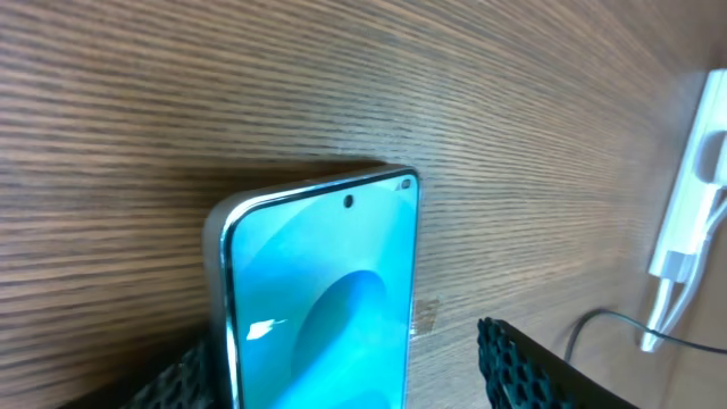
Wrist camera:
In the photo, the phone at x=309, y=240 is found to the left of the gripper.
